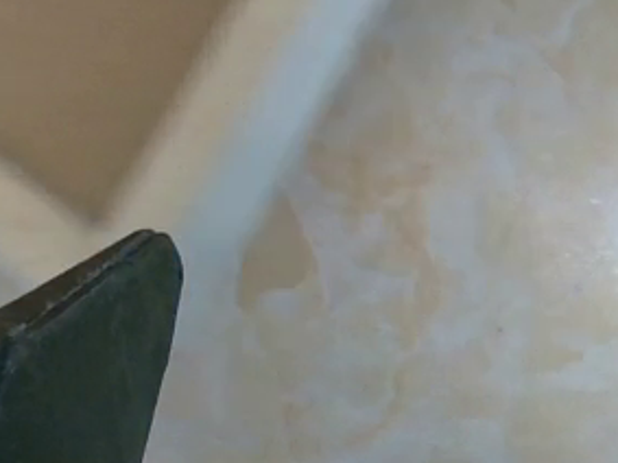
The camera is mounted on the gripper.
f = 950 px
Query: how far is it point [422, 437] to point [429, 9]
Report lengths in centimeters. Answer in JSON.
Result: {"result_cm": 14}
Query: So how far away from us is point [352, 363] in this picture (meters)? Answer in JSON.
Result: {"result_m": 0.32}
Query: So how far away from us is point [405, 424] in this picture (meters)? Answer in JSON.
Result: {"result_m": 0.32}
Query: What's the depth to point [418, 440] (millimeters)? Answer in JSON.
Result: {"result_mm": 315}
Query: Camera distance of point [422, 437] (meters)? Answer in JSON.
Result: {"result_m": 0.32}
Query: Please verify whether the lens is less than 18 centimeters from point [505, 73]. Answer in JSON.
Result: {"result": false}
